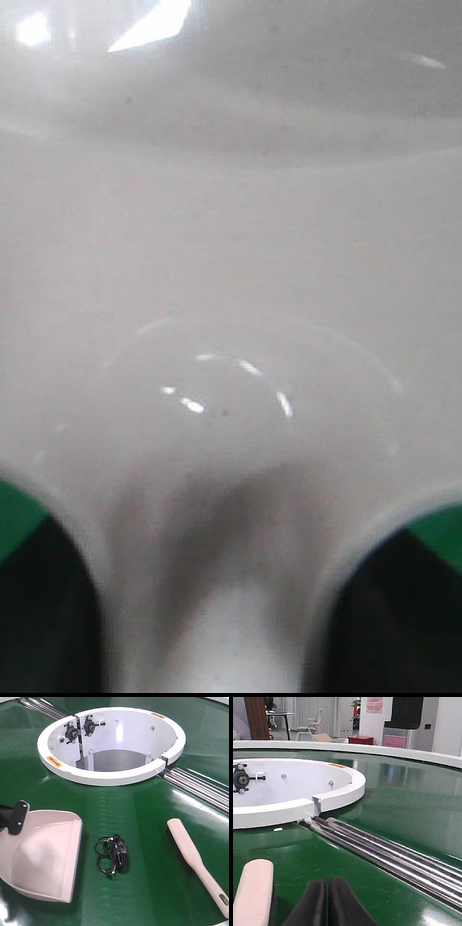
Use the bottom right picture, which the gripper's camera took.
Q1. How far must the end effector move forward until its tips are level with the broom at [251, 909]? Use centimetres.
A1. 15.5 cm

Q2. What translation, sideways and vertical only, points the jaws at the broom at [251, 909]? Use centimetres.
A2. 7.1 cm to the left / 11.9 cm down

